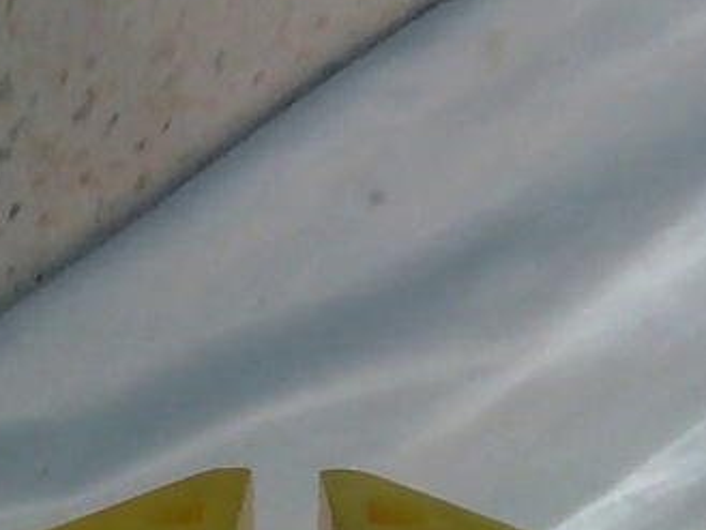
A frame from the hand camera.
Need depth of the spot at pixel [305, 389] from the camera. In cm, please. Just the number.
18.9
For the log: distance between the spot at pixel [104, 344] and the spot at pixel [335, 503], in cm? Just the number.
10.0
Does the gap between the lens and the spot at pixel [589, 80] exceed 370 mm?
nope
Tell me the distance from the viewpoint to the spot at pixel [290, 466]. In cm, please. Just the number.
19.5
